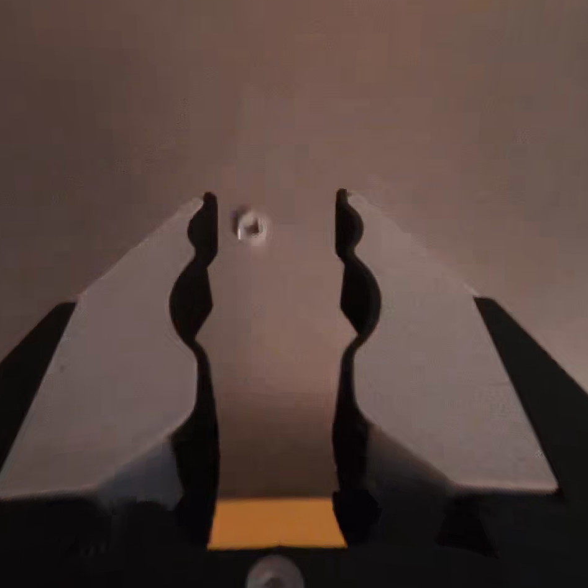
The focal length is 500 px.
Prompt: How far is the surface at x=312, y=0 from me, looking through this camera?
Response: 28.4 cm.

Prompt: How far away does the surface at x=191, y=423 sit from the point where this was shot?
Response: 7.4 cm.

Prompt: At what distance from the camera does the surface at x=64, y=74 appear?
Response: 25.9 cm.

